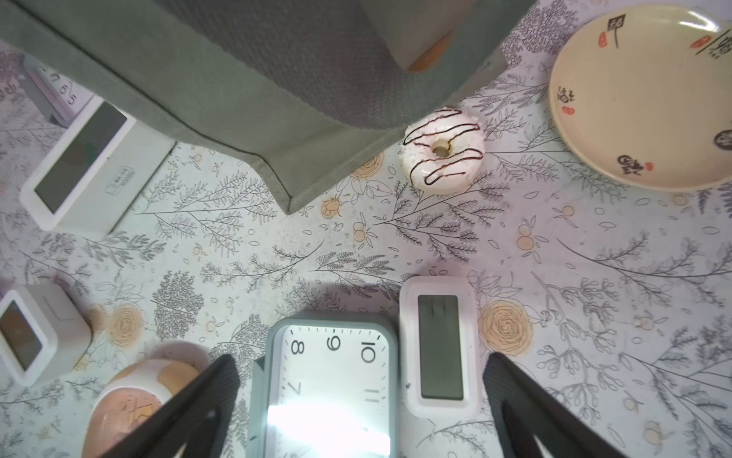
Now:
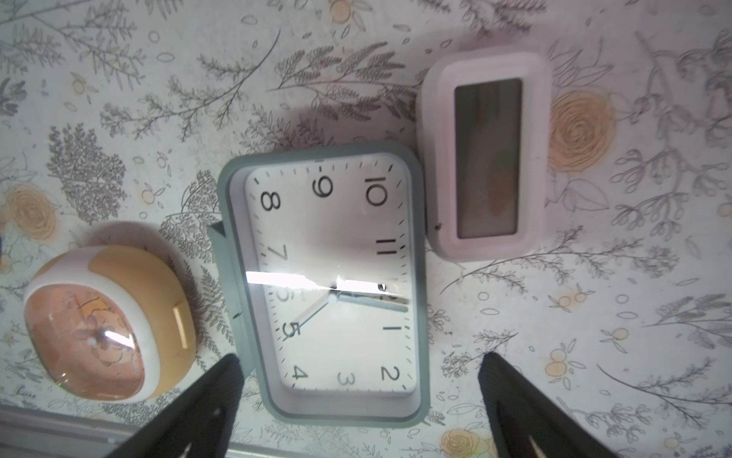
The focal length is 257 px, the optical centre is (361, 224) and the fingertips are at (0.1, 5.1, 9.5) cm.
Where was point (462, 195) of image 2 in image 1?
[423, 365]
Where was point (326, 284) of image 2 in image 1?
[325, 422]
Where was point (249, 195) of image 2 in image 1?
[284, 341]
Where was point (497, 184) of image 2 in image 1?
[447, 360]
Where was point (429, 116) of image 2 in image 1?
[404, 309]
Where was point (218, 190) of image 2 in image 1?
[263, 332]
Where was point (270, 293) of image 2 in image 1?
[280, 422]
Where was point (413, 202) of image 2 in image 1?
[391, 364]
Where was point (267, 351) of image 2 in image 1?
out of view
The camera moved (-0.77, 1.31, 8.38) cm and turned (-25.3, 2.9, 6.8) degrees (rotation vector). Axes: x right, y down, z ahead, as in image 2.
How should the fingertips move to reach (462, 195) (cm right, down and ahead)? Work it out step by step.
Same point in image 1: (423, 365)
Lens distortion: small
With the camera's turn undone = (423, 365) rotated by (25.3, -2.9, -6.8) degrees = (411, 233)
Parallax in x = 411 - 462 = -51 px
Pixels from centre = 411 - 361 = 50 px
Depth = (focal length * move right - pixels from centre * move ahead) / parallax = (257 * (-0.77) - 50 * 8.38) / (-51) = (-197.89 - 419) / (-51) = -616.89 / (-51) = 12.1 cm
Right of the camera = (x - centre x) * depth / focal length = (462 - 361) * 12.1 / 257 = 4.8 cm
Down from the camera = (y - centre y) * depth / focal length = (195 - 224) * 12.1 / 257 = -1.4 cm
From the fingertips = (right, down, depth) - fingertips = (4.8, -1.4, 12.1) - (0.1, 5.1, 9.5) = (4.7, -6.5, 2.6) cm
If I closed now, would that point be between the fingertips? no
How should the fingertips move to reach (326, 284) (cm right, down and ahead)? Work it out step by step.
Same point in image 1: (325, 422)
Lens distortion: small
With the camera's turn undone = (325, 422) rotated by (25.3, -2.9, -6.8) degrees = (333, 284)
Parallax in x = 333 - 326 = 7 px, too small to triangulate
Estimated depth ≈ 14.3 cm
Right of the camera ≈ -1.9 cm
Down from the camera ≈ 3.1 cm
From the fingertips = (right, down, depth) - fingertips = (-1.9, 3.1, 14.3) - (0.1, 5.1, 9.5) = (-2.0, -2.0, 4.8) cm
If I closed now, would that point be between the fingertips? no
